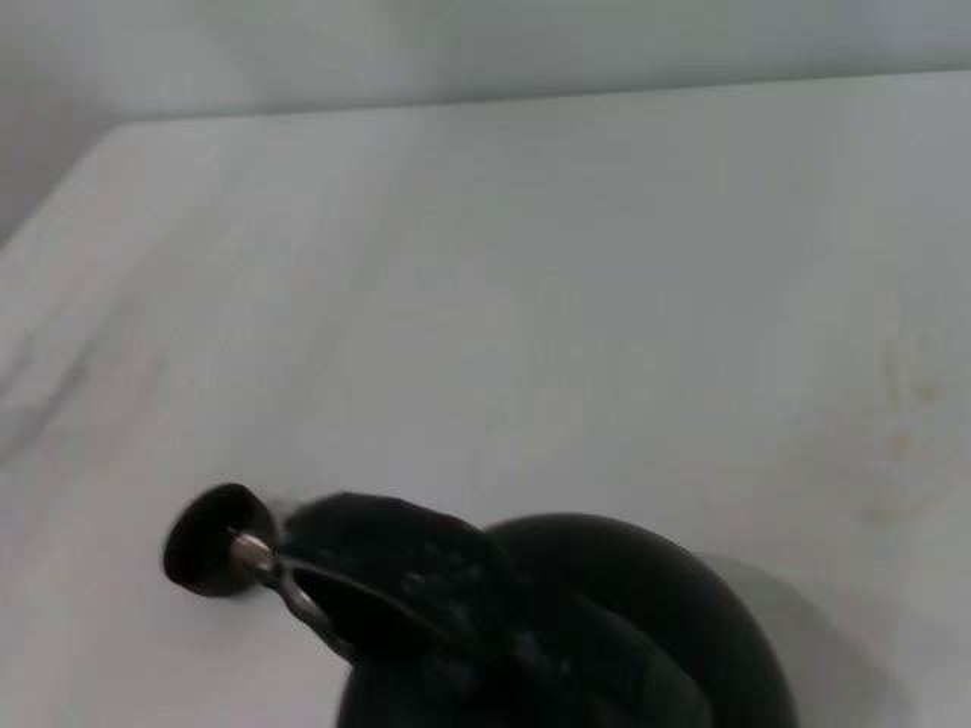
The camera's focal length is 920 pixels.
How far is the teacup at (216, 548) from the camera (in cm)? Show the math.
Physical span ≈ 5.1 cm
Edges: (194, 593), (247, 489)
Span in pixels = √((247 - 194)² + (593 - 489)²) = 117 px
Depth = focal length · physical span / span in pixels = 920 · 5.1 / 117 = 40.1 cm
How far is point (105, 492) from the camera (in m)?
0.540
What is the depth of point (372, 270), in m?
0.551
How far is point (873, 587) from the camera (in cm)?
30.8
